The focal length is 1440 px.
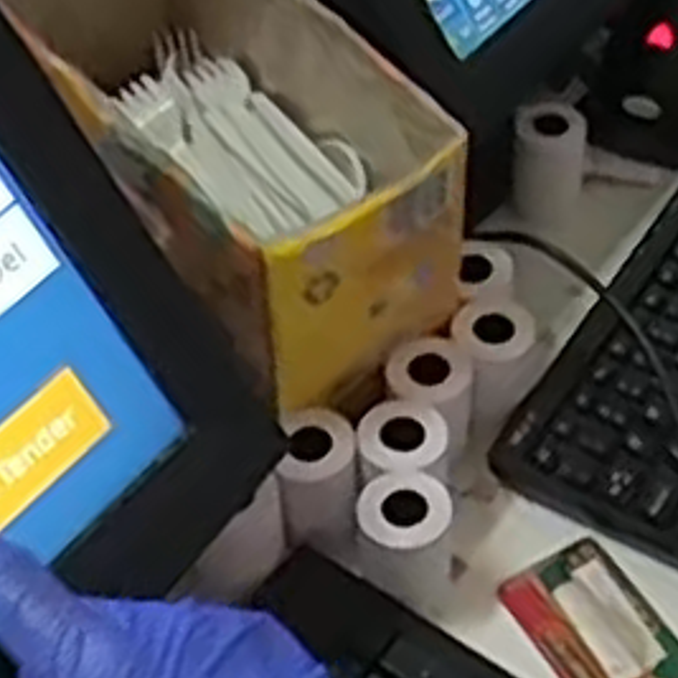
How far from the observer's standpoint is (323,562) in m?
0.61

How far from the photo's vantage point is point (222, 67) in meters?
0.72

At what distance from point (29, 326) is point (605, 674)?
27.7 cm

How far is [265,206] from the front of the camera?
0.66m

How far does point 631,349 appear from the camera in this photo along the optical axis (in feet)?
2.21

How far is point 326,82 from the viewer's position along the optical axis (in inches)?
26.03

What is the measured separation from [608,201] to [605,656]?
0.919 feet

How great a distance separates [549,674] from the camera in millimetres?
585

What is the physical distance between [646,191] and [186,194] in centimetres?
32.4

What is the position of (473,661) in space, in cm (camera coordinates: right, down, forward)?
(5.4, 12.8, 57.9)

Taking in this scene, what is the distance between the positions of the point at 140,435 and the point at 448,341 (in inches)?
7.83

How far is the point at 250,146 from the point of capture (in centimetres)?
68.8

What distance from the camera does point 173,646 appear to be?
387 mm

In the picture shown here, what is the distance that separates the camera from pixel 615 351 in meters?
0.68

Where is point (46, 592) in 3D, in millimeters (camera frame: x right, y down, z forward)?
(-76, 66, 388)

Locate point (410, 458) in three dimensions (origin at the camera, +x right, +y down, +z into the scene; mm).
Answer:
(30, 50, 604)

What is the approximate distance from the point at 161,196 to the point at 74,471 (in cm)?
13.8
